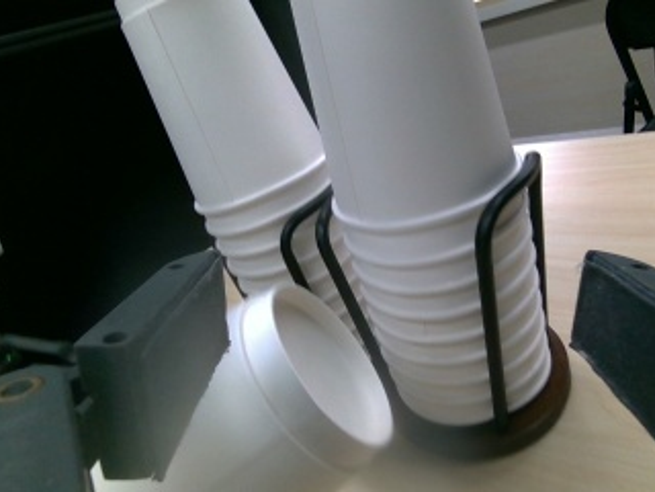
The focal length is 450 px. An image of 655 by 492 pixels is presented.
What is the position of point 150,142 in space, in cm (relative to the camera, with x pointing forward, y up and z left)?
(129.3, 29.3, 49.8)

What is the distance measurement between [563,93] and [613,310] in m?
1.651

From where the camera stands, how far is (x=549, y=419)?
209 mm

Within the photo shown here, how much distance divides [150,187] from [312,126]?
1163 millimetres

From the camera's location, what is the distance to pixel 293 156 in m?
0.235

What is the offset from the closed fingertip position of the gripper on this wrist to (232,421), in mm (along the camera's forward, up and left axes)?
(25, -46, 46)

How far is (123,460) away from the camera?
0.070 meters

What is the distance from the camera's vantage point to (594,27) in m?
1.291

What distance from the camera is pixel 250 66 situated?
223mm

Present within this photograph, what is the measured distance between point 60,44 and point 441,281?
1.252 metres

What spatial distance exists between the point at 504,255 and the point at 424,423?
0.340ft

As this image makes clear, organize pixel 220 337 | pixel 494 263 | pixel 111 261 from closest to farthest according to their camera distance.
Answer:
pixel 220 337
pixel 494 263
pixel 111 261

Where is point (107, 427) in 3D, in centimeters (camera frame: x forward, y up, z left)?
(6.9, -2.7, 3.3)

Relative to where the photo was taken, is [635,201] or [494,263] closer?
[494,263]

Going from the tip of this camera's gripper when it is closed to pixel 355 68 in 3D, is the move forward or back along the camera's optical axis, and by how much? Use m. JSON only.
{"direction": "forward", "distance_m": 0.044}

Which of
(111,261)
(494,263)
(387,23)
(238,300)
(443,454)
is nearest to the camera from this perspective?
(387,23)

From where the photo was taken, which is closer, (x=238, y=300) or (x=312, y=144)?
(x=312, y=144)

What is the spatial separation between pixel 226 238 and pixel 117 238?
1105 millimetres

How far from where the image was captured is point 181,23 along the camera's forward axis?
0.210m

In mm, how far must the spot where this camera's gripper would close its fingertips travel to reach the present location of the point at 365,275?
91

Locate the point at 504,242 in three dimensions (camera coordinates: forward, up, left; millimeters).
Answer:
(177, 1, -72)

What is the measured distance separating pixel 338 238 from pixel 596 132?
1.573 metres

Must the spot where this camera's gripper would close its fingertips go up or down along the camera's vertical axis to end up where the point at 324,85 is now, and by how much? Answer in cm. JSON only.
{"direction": "up", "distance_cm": 6.7}

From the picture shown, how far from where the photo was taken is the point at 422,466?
0.731ft

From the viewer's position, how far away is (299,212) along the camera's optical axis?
232 mm

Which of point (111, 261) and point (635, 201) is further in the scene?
point (111, 261)

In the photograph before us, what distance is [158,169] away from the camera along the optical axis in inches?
51.78
